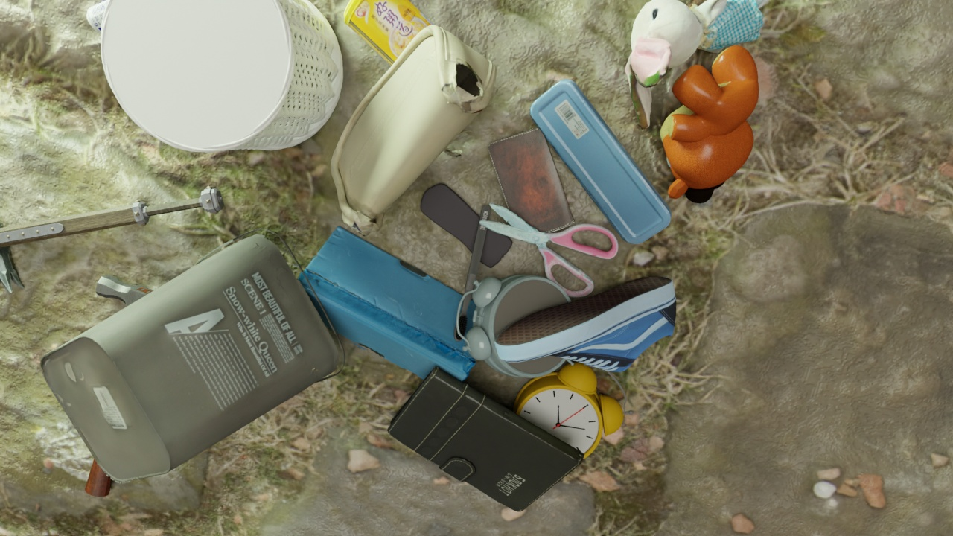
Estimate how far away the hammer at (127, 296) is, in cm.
89.6
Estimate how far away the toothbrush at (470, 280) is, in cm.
81.2
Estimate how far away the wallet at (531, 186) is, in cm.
81.6
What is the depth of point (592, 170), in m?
0.77
